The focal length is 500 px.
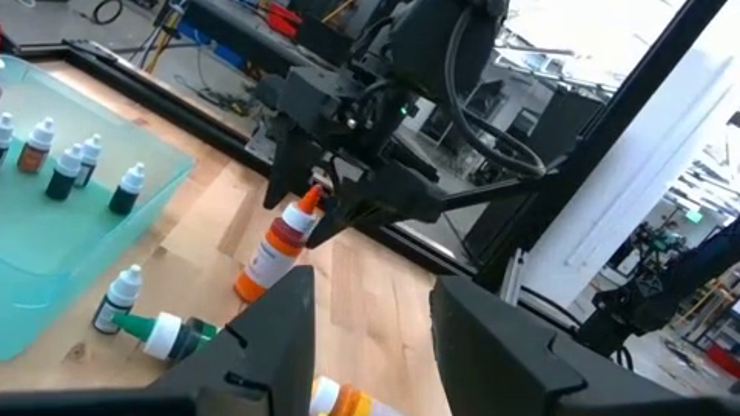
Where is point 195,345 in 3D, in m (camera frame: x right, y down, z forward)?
(-0.109, 0.086, 0.304)

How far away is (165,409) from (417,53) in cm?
31.6

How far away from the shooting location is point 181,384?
0.187 ft

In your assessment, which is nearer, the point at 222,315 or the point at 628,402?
the point at 628,402

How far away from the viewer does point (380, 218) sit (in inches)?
16.90

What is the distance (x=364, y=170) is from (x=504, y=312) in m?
0.316

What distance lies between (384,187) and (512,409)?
324 millimetres

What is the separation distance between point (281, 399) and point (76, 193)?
446 millimetres

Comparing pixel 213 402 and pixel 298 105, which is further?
pixel 298 105

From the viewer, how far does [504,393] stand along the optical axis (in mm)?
76

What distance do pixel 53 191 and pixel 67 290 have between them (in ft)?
0.531

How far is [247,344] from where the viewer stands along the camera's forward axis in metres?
0.069

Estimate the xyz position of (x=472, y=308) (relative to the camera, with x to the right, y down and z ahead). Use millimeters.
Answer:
(18, 18, 88)

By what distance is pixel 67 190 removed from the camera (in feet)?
1.306

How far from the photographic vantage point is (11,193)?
379mm

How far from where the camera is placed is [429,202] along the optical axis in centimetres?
40.5

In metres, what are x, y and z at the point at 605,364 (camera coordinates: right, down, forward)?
(0.032, 0.021, 0.070)

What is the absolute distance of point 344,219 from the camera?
0.409m

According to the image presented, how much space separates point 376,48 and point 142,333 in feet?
0.820

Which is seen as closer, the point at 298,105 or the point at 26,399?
the point at 26,399

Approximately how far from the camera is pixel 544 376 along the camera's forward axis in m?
0.066
